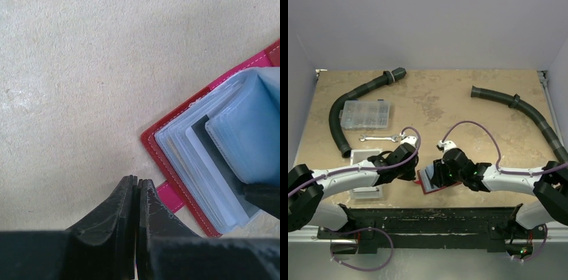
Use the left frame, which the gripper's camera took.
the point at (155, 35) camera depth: 0.16 m
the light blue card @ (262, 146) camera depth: 0.14 m
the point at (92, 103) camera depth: 0.16 m
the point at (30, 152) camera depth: 0.16 m
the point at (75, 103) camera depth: 0.16 m
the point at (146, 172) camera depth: 0.18 m
